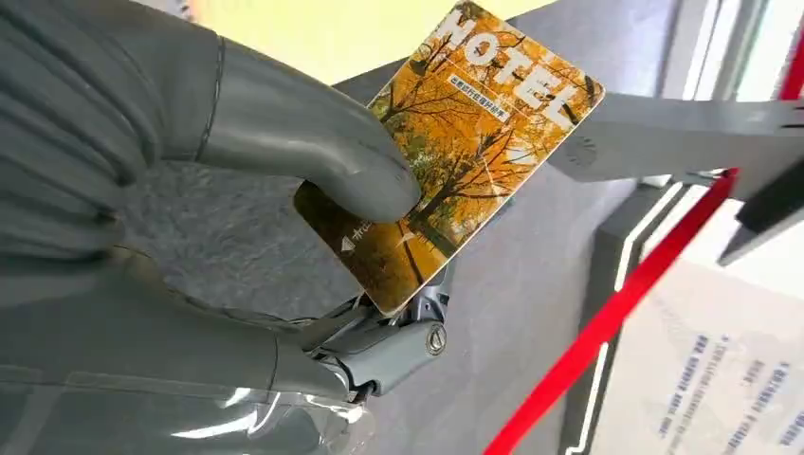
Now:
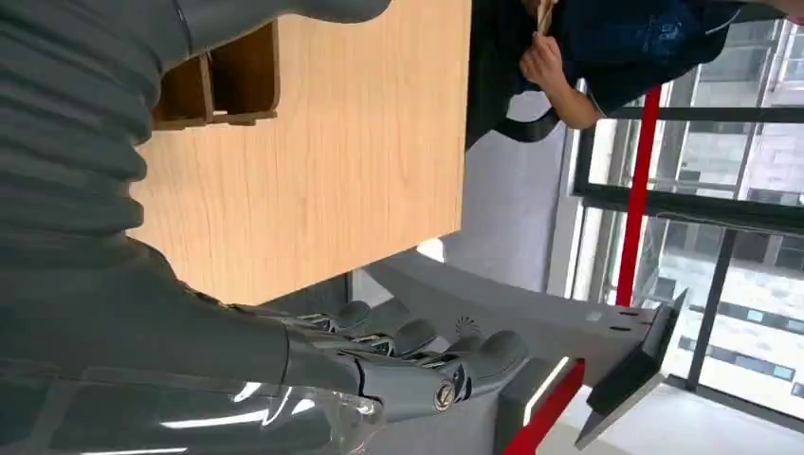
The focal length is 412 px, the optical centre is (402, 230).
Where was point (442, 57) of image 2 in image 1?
out of view
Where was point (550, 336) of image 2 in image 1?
[691, 147]
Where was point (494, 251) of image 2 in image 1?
[602, 68]
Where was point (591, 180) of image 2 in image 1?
out of view
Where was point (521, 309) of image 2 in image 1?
[653, 119]
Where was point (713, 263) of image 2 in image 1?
out of view
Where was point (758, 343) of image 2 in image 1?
out of view
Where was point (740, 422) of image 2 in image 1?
out of view
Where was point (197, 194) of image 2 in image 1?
out of view
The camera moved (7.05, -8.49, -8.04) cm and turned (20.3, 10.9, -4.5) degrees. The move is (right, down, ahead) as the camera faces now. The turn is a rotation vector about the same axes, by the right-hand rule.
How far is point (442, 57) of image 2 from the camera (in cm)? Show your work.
Same point in image 1: out of view, so can't triangulate
Estimated depth ≈ 51.0 cm
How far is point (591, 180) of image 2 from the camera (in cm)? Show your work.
Same point in image 1: out of view, so can't triangulate
Estimated depth ≈ 303.2 cm
